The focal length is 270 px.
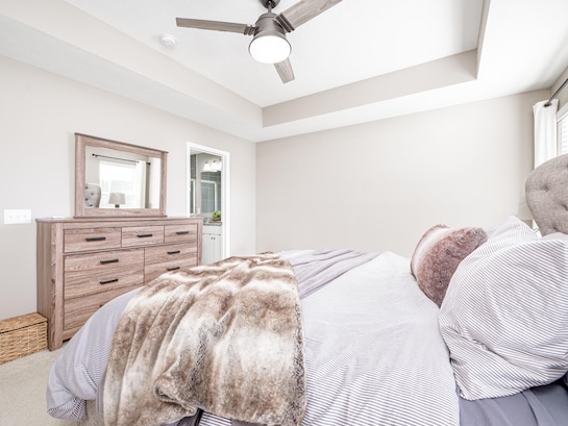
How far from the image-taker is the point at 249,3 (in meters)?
2.05

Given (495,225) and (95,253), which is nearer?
(95,253)

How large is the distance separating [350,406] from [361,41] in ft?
9.25

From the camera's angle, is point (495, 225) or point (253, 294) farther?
point (495, 225)

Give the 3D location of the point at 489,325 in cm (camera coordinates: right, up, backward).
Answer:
(51, -28, -70)

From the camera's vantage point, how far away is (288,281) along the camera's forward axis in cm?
110

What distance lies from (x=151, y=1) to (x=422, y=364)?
274cm

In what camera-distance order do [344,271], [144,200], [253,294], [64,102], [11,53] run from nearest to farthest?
1. [253,294]
2. [344,271]
3. [11,53]
4. [64,102]
5. [144,200]

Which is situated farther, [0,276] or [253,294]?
[0,276]

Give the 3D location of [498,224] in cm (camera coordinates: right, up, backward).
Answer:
(239, -13, -311)

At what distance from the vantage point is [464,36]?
2.47 meters

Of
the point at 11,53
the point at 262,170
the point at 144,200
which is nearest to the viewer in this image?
the point at 11,53

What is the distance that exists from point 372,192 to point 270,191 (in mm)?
1709

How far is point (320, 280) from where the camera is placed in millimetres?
1438

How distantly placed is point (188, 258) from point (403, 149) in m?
3.06

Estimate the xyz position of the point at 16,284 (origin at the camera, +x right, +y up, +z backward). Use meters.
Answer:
(-2.27, -0.61, -2.20)

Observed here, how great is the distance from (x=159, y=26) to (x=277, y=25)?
1142mm

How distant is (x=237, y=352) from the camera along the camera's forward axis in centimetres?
75

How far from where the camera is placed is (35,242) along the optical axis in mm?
2303

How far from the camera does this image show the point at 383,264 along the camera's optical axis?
78.5 inches

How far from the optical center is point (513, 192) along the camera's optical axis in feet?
10.0

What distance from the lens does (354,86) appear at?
3.26m

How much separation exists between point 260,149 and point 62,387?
4.16 m
